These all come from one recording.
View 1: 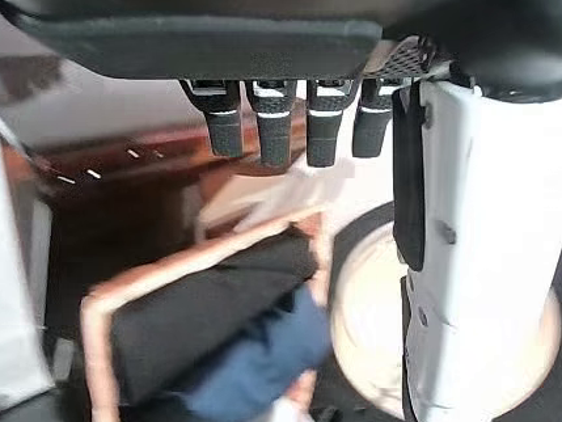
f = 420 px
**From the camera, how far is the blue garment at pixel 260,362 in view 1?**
39.5 centimeters.

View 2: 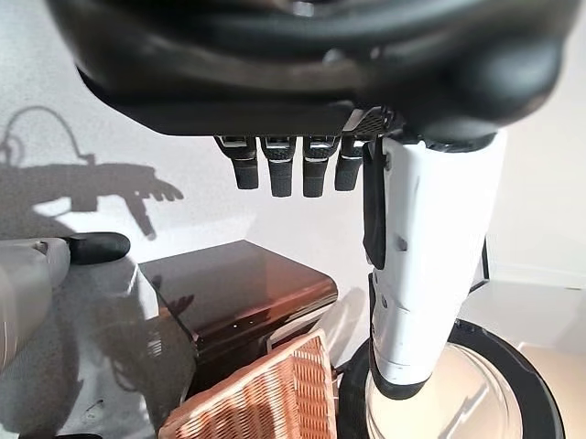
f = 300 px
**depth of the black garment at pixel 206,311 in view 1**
Approximately 36.4 centimeters.

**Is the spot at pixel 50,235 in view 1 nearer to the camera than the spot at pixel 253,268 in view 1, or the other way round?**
Closer: the spot at pixel 50,235 in view 1

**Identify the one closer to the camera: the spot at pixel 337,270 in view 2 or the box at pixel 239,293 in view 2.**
It's the box at pixel 239,293 in view 2.

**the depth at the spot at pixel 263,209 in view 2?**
The spot at pixel 263,209 in view 2 sits about 84.6 centimeters away.

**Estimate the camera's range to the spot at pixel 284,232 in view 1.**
41.1 centimeters or so.

